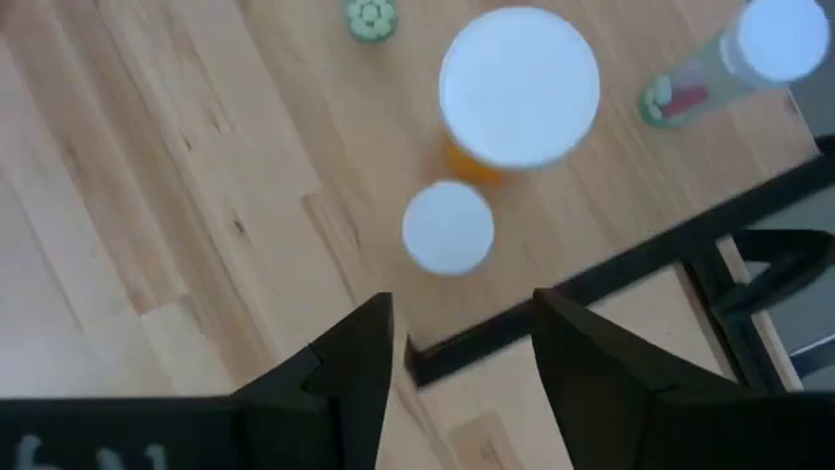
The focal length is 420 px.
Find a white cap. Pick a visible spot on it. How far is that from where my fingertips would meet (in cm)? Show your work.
Where the fingertips would meet: pixel (462, 309), depth ~ 10.9 cm
White cap: pixel (519, 76), depth ~ 11.3 cm
Forward = object depth - fingertip depth = 11.3 - 10.9 = 0.4 cm
Right of the fingertips ~ 1.6 cm
Down from the fingertips ~ -6.2 cm
Total distance = sqrt(forward**2 + right**2 + down**2) = sqrt(0.4**2 + 1.6**2 + (-6.2)**2) = 6.4 cm
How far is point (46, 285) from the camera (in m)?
0.324
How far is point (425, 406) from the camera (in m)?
0.324
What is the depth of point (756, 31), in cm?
12.2
